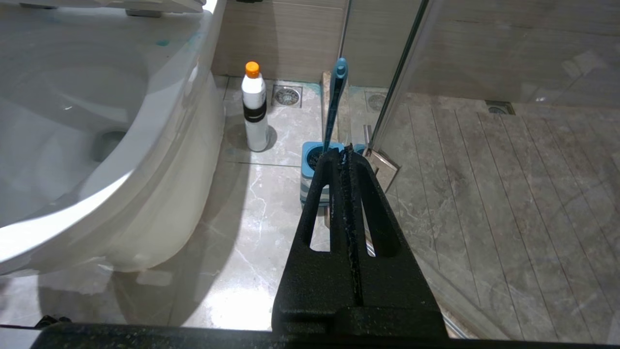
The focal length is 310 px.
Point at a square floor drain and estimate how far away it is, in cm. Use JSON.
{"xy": [287, 93], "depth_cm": 102.4}
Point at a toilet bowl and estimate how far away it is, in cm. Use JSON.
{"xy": [113, 109], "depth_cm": 60.7}
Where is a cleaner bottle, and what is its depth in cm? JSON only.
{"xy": [253, 84], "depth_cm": 71.7}
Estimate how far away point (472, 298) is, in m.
0.70
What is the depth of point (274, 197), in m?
0.82
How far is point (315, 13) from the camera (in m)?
0.87
